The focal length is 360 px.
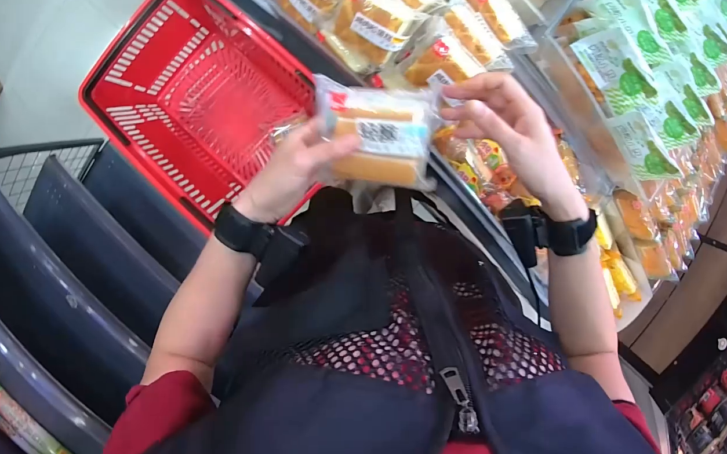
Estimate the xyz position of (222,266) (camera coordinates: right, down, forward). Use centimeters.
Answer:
(-13.6, 4.0, 32.8)

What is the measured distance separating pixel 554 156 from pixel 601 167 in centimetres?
34.0

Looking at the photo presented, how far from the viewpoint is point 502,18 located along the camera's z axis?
13.82 inches

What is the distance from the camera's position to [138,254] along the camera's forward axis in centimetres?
82.2

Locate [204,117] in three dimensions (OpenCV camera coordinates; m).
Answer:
(-0.386, -0.269, 0.783)

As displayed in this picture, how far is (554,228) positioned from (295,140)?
0.261 metres

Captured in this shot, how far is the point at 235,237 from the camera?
32.1cm

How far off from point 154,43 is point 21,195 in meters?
0.732

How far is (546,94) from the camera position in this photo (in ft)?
1.563

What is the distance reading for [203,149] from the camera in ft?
2.583

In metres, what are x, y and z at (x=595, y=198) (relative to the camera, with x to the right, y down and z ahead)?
(0.415, -0.044, 0.534)

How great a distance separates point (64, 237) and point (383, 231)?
1.036 m

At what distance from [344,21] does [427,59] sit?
11.1 cm

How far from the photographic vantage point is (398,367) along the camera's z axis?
7.22 inches

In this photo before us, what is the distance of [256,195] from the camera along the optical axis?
0.309 m

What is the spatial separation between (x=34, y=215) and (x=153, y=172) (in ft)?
2.302

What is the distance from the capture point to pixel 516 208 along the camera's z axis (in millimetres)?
324

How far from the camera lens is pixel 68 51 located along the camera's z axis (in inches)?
56.50
